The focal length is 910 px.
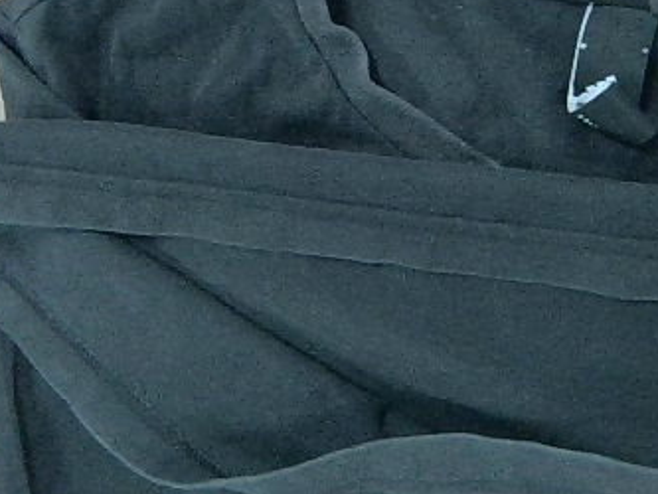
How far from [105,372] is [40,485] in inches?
2.77

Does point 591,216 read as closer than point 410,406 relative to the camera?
Yes

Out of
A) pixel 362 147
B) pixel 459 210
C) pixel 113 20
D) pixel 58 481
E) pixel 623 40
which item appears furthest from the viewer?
pixel 58 481

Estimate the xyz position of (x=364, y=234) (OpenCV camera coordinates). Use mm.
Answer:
(11, -4, 292)

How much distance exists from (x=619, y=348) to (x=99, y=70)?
200 millimetres

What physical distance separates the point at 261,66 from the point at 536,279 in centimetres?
11.5

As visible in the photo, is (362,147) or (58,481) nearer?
(362,147)

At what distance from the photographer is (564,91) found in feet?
0.90

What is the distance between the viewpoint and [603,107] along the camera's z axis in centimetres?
26.2

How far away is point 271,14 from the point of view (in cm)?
30.2

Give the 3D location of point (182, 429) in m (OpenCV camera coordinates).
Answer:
(-0.052, 0.065, 0.331)

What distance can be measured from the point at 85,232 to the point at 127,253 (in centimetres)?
1.7

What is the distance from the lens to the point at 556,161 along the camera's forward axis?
0.917 ft

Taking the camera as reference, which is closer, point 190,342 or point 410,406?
point 410,406

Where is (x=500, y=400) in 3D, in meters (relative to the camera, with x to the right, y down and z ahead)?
(0.055, 0.049, 0.293)

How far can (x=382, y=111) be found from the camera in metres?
0.29

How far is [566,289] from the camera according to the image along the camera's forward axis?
0.914 feet

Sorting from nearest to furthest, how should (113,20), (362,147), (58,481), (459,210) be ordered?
(459,210), (362,147), (113,20), (58,481)

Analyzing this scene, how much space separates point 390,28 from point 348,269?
0.08 meters

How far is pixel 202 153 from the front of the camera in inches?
12.04

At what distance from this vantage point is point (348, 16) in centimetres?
29.4

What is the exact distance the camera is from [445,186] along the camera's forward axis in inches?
11.00

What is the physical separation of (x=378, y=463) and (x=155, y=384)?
9.1 cm
